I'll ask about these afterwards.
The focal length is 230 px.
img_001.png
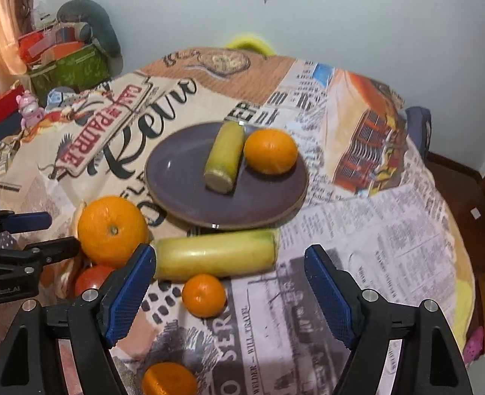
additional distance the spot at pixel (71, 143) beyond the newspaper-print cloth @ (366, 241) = 6.9 centimetres.
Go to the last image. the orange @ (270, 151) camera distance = 25.4 centimetres.
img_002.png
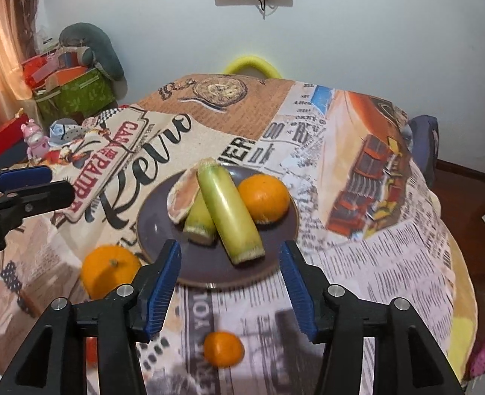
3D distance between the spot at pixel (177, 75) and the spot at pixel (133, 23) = 48.3 centimetres.
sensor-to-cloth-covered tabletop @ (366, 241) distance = 25.4 centimetres.
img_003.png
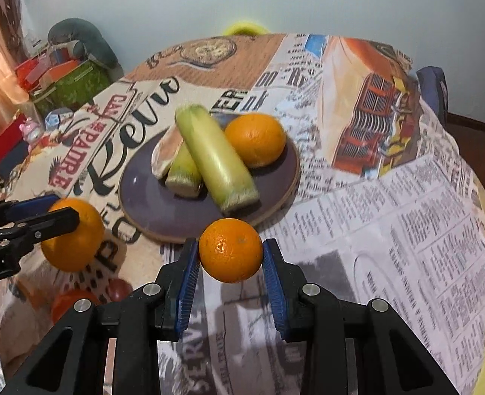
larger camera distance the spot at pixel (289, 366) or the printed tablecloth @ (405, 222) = The printed tablecloth @ (405, 222).
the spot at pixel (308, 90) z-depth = 32.3 centimetres.
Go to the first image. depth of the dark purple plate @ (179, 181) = 26.1 centimetres.
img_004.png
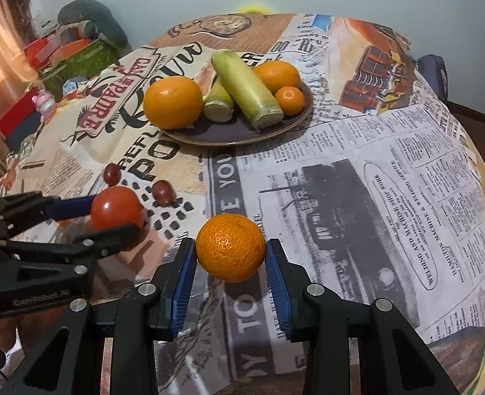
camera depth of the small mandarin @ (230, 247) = 10.7 centimetres.
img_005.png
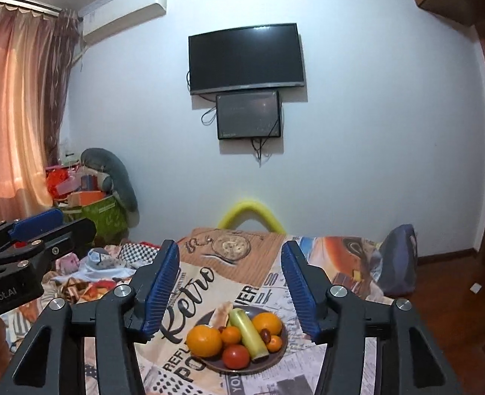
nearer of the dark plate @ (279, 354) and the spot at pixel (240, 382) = The spot at pixel (240, 382).
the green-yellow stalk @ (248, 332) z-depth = 37.9 centimetres.
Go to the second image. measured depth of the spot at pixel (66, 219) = 26.7 centimetres.
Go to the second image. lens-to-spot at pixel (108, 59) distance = 111.3 centimetres.
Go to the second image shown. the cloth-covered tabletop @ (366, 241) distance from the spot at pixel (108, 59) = 161.8 centimetres.
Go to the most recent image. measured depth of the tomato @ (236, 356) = 33.1 centimetres.
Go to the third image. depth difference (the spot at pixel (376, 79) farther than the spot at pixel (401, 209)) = 12.8 centimetres.
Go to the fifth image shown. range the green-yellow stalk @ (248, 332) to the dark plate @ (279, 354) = 7.4 centimetres.
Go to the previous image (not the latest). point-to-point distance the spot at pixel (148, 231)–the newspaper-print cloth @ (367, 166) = 21.0 centimetres.
